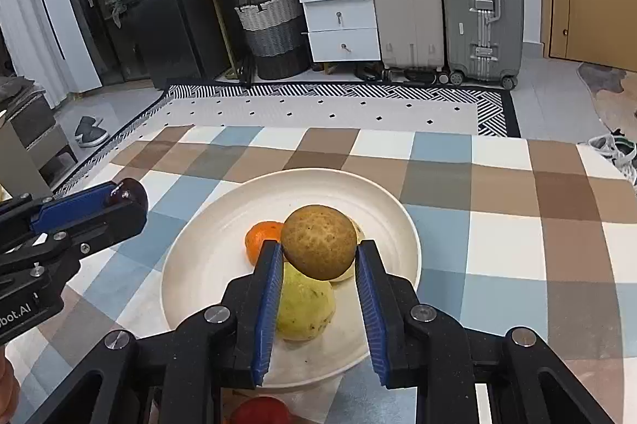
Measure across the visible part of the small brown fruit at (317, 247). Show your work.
Actual size ≈ 3.0 cm
Endpoints: (312, 278), (324, 205)
Size in the image = sqrt((324 - 312)^2 + (278 - 205)^2) = 74 px
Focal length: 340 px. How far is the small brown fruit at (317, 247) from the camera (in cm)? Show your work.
Distance from the camera = focal length * actual size / size in the image = 340 * 3.0 / 74 = 13.8 cm
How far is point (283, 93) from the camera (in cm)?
188.9
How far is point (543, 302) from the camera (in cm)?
20.3
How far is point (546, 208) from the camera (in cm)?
27.4
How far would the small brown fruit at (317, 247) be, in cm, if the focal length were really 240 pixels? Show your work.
Distance from the camera = focal length * actual size / size in the image = 240 * 3.0 / 74 = 9.7 cm
